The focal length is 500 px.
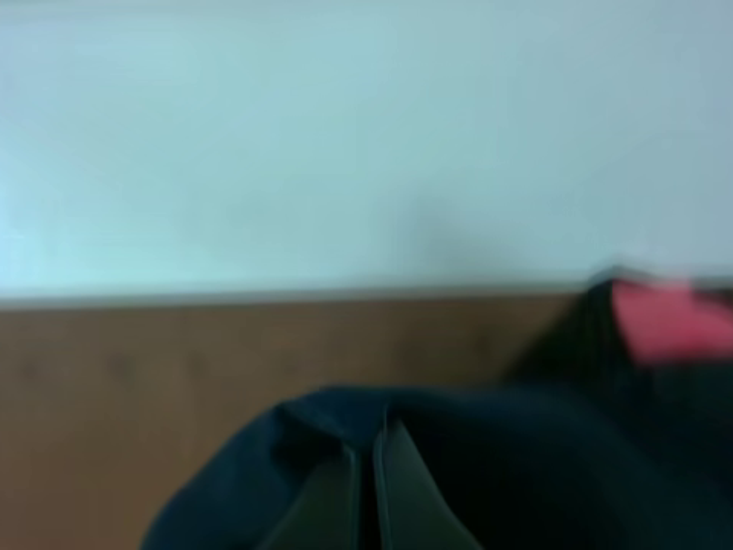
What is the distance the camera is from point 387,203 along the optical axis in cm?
51.7

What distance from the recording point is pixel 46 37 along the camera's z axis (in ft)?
1.32

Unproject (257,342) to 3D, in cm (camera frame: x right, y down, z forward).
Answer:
(-12.9, 8.0, 58.6)

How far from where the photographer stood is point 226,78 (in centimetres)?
42.4

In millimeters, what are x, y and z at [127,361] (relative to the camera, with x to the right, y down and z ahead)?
(-282, 102, 581)

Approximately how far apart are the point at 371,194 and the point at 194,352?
0.28 meters

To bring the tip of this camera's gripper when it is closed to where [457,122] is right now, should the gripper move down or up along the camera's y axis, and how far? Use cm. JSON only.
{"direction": "up", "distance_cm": 17.3}

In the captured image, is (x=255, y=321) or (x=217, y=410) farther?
(x=255, y=321)

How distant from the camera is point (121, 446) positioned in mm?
510

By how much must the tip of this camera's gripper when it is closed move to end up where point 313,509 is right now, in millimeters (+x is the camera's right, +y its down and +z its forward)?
(-6, -6, -34)

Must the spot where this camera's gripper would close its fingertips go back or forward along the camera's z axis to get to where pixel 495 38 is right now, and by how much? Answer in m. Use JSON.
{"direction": "forward", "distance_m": 0.306}

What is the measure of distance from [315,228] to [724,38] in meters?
0.40

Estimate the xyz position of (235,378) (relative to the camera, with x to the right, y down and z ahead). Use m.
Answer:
(-0.146, 0.116, 0.555)

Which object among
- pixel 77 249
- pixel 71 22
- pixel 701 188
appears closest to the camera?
pixel 71 22

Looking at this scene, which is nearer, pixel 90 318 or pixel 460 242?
pixel 460 242

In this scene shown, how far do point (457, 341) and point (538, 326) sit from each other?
0.10 metres

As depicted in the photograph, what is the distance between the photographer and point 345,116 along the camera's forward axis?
447mm

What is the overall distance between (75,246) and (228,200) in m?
0.21

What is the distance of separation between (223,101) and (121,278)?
292mm

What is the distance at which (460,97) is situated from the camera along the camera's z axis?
0.43 m

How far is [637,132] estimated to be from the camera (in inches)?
17.97

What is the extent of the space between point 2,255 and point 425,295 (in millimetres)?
513

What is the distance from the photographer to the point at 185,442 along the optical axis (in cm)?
50.8

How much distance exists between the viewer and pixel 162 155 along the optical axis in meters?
0.48

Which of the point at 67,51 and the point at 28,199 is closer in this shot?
the point at 67,51

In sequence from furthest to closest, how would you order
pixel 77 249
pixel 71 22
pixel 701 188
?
pixel 77 249 → pixel 701 188 → pixel 71 22

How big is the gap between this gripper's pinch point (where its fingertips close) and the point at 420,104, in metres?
0.40
